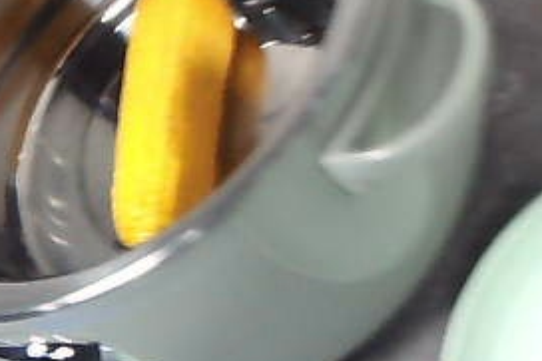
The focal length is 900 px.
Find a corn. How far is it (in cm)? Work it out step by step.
Pixel: (182, 46)
Endpoints: (119, 102), (222, 115)
Apparent size = sqrt((222 - 119)^2 + (115 - 102)^2) = 104 px
Actual size ≈ 4.2 cm
Depth = focal length * actual size / apparent size = 900 * 4.2 / 104 = 36.3 cm
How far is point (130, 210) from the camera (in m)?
0.340
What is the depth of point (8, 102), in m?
0.415
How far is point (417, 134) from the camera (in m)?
0.263
